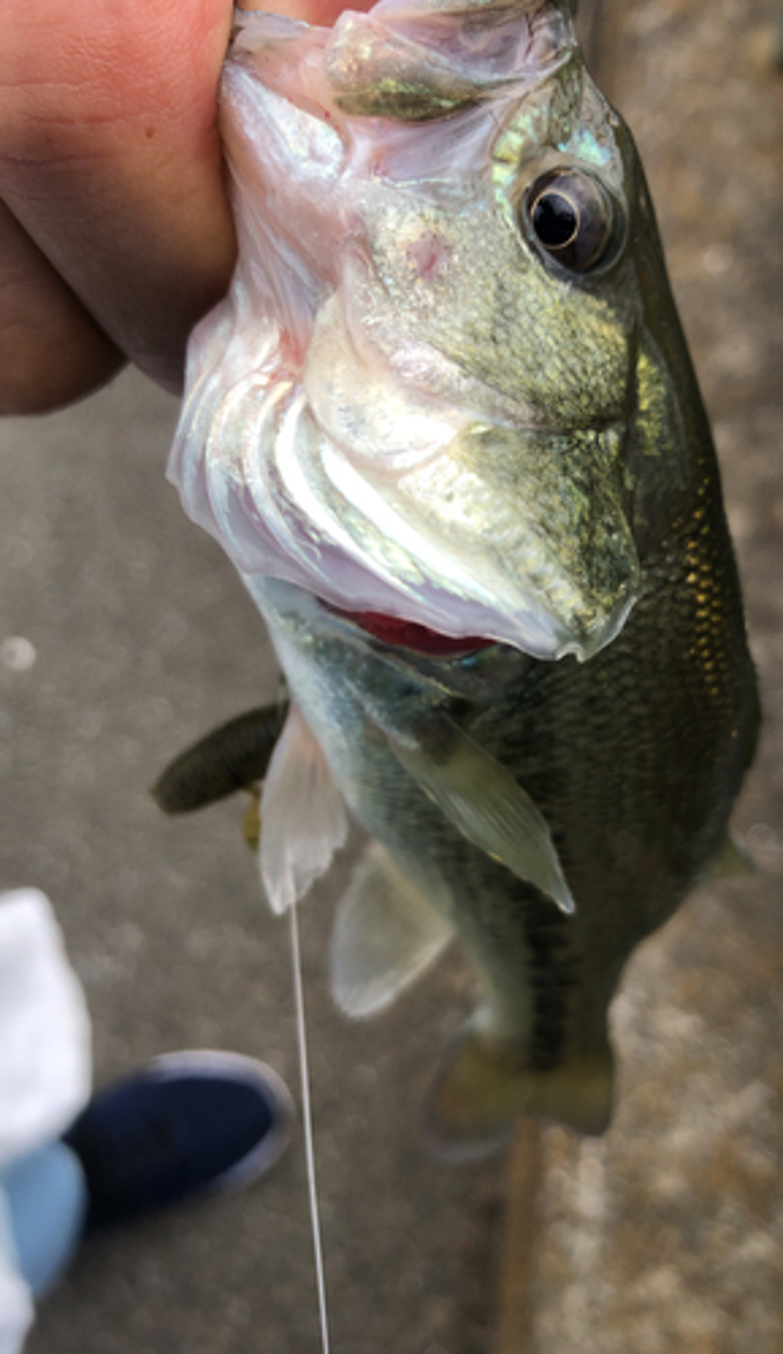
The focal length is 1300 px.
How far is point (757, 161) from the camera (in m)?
1.173
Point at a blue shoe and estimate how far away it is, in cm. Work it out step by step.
Pixel: (180, 1133)
Edges: (85, 1173), (285, 1089)
Size in the image = sqrt((285 - 85)^2 + (1173 - 1089)^2) = 217 px
Actual size ≈ 17.0 cm
Depth = focal length * actual size / size in the image = 1300 * 17.0 / 217 = 101.8 cm
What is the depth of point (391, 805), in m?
0.532
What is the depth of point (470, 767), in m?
0.453
